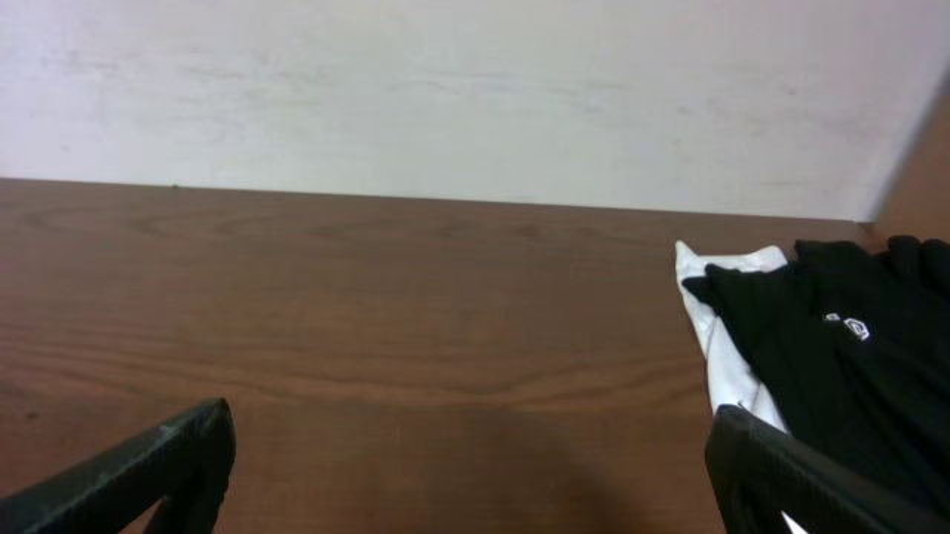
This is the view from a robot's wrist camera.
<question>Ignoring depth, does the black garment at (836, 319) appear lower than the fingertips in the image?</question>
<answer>no</answer>
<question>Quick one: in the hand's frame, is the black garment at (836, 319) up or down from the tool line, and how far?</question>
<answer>down 0.119 meters</answer>
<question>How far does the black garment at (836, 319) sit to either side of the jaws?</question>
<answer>right 0.279 meters</answer>
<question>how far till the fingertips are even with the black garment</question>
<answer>0.246 meters</answer>
